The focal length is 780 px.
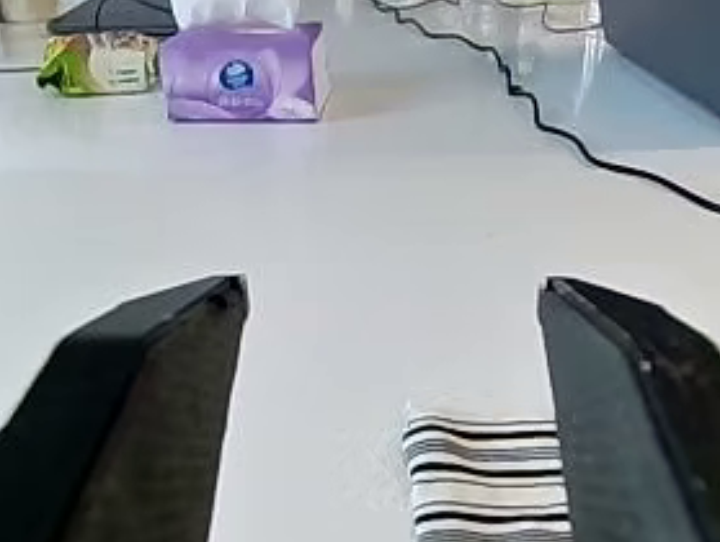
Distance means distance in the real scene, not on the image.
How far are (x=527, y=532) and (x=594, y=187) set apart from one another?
10.74 inches

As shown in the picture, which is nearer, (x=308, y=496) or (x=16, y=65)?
(x=308, y=496)

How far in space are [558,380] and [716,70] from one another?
0.539 m

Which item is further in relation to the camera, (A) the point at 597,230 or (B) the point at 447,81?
(B) the point at 447,81

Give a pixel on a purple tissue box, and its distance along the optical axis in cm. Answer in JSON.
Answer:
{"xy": [241, 55], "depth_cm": 59.1}

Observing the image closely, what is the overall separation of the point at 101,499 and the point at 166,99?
0.581 m

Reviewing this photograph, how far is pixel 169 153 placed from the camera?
54.6 centimetres

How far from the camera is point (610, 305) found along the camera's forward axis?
3.20 inches

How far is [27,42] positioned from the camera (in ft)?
2.777

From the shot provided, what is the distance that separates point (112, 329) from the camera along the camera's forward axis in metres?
0.078

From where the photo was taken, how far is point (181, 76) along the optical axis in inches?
23.65

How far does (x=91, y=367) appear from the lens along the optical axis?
72 millimetres

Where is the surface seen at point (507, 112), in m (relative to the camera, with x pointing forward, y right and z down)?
(0.594, 0.114, -0.123)

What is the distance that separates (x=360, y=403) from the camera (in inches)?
11.65

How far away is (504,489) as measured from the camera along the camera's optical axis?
0.252 metres

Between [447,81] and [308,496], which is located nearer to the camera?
[308,496]

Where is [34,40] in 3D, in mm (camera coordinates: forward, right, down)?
(858, -344, -246)

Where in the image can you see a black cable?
(669,184)

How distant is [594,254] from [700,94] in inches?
10.65
